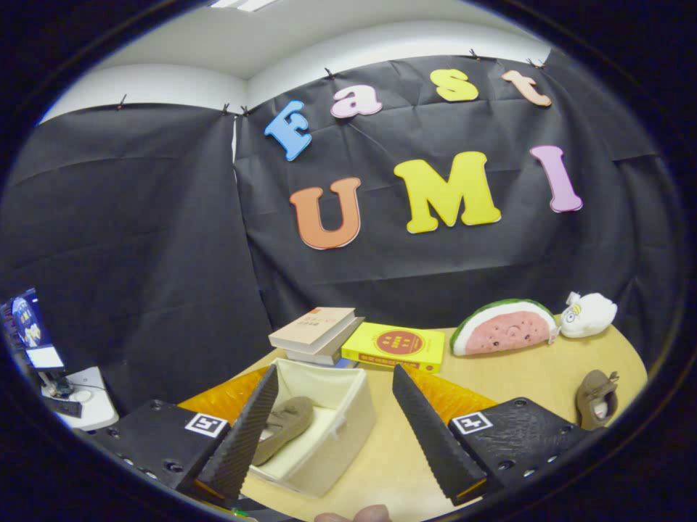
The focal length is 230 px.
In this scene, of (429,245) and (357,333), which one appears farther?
(429,245)

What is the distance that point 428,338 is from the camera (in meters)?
0.593

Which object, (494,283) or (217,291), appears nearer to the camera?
(494,283)

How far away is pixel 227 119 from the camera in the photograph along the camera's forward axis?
97.2 cm

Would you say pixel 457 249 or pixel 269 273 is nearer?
pixel 457 249

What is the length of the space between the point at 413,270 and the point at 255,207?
2.667 ft

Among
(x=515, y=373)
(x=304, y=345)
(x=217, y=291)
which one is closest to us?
(x=515, y=373)

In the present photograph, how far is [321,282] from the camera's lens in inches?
40.39

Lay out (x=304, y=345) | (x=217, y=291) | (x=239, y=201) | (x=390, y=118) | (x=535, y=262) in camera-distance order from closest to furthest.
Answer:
1. (x=304, y=345)
2. (x=535, y=262)
3. (x=390, y=118)
4. (x=217, y=291)
5. (x=239, y=201)

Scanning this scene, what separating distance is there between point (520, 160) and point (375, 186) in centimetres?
61.2

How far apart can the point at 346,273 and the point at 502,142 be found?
0.902 m

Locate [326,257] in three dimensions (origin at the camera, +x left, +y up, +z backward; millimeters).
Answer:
(95, 16, -1000)

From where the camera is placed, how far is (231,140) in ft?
3.345

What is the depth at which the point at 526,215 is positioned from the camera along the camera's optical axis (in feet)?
2.136

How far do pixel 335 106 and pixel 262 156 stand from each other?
47.3 cm

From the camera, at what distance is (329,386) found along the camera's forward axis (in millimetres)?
368

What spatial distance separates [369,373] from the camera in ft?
1.834

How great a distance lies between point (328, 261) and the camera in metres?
0.996

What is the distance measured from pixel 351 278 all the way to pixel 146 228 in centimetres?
93.6

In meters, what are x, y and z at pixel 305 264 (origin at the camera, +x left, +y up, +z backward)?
(0.195, -0.020, -1.045)

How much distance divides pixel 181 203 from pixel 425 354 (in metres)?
1.154

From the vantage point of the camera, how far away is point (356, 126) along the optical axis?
0.836m

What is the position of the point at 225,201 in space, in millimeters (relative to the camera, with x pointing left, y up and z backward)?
(615, 344, -1025)
